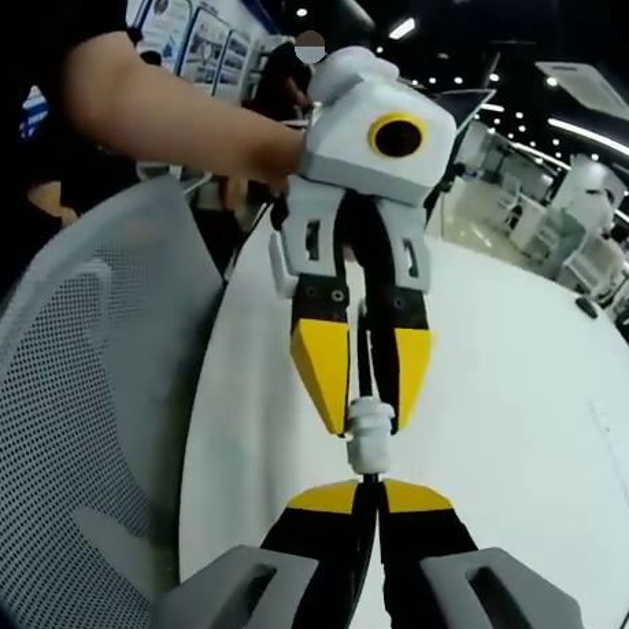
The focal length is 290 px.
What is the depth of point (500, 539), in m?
0.20
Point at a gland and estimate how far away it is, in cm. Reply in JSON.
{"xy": [370, 418], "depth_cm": 11.4}
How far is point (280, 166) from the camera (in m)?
0.20
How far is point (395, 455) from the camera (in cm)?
24.3
